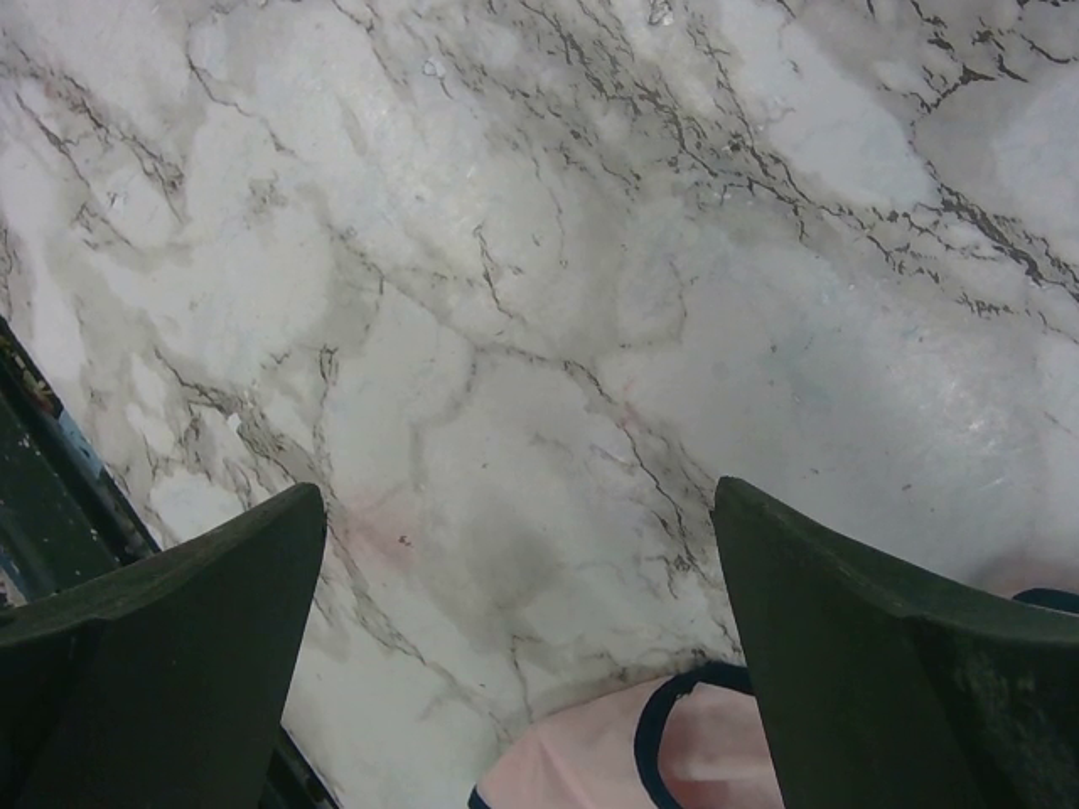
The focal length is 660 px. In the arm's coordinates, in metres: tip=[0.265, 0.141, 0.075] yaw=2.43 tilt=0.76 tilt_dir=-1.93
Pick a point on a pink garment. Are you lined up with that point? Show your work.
Pink garment: at (676, 742)
Spot straight below the gripper: (586, 437)
Offset right in the picture ~ 0.031 m
Offset up in the picture ~ -0.093 m
Picture right, in the arm's axes = (cos(yaw), sin(yaw)) = (cos(2.43), sin(2.43)) = (-0.757, 0.653)
Picture up, in the arm's axes = (-sin(yaw), cos(yaw)) = (-0.653, -0.757)
Move = offset right * picture right + offset up * picture up = 0.031 * (-0.757, 0.653) + (-0.093) * (-0.653, -0.757) = (0.037, 0.091) m
New position = tip + move = (0.265, 0.141) + (0.037, 0.091) = (0.302, 0.232) m
Distance to move = sqrt(0.037**2 + 0.091**2) = 0.098 m
Lined up (within 0.02 m)? 0.098 >= 0.02, so no
